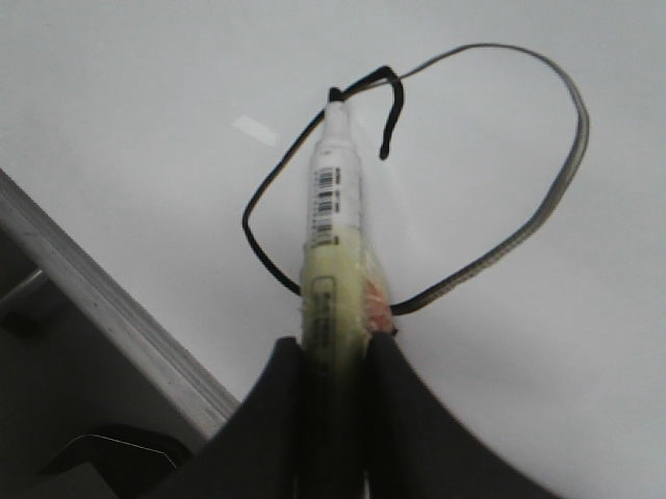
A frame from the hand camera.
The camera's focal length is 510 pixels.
foreground pick, the point at x=557, y=387 vs the marker seen at x=333, y=239 - The marker seen at x=333, y=239
direct distance the point at x=318, y=364–the point at x=200, y=270 - 0.100 m
the point at x=200, y=270 rearward offset from the point at x=470, y=410 - 0.033 m
measured depth of the point at x=25, y=209 - 0.222 m
the marker seen at x=333, y=239 → the point at x=557, y=387 length - 0.081 m
camera range to the point at x=457, y=201 - 0.151 m
line length the point at x=25, y=209 to the point at x=283, y=46 - 0.138 m
